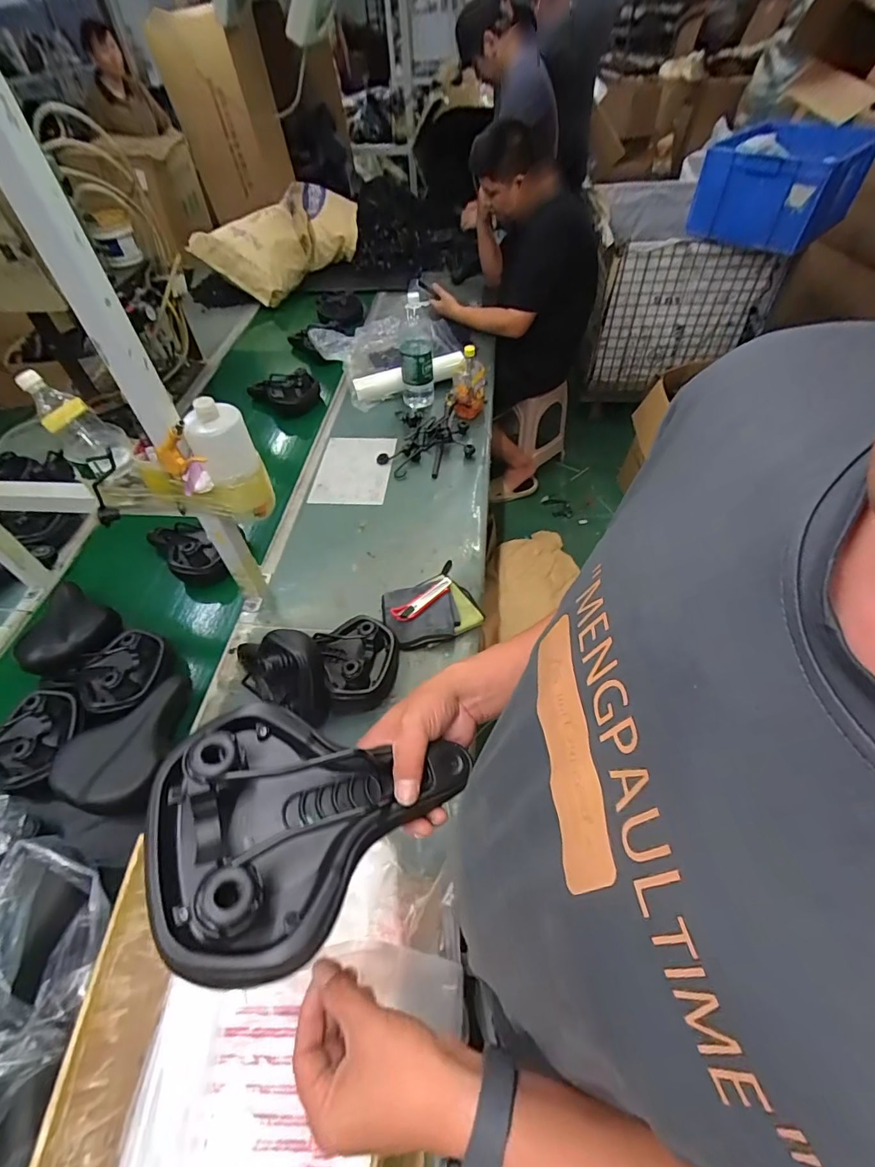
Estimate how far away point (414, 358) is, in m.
1.401
